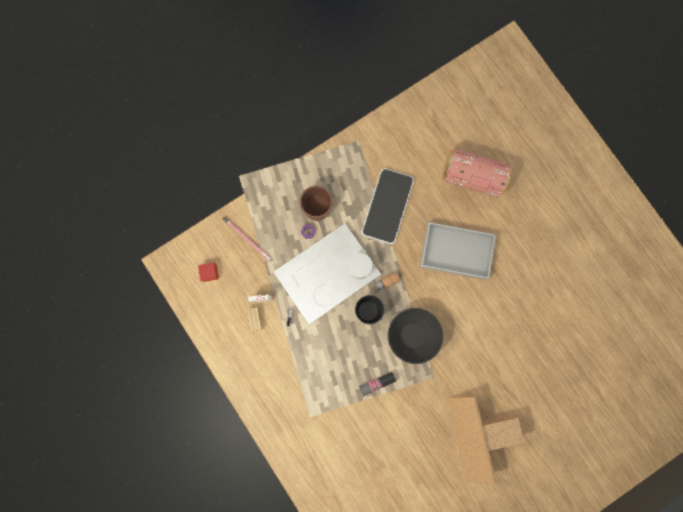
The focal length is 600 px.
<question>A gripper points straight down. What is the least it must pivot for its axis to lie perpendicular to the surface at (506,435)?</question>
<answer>~0°</answer>
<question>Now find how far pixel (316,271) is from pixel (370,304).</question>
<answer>~12 centimetres</answer>
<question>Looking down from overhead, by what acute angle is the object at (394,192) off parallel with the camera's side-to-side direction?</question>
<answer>~72°</answer>
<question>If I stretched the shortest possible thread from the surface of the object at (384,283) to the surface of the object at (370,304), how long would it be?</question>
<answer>~2 centimetres</answer>
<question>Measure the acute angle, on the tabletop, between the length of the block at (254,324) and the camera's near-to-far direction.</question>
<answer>~10°</answer>
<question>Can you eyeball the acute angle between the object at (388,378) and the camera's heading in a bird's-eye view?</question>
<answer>~67°</answer>
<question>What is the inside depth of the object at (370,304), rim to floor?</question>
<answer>~7 centimetres</answer>
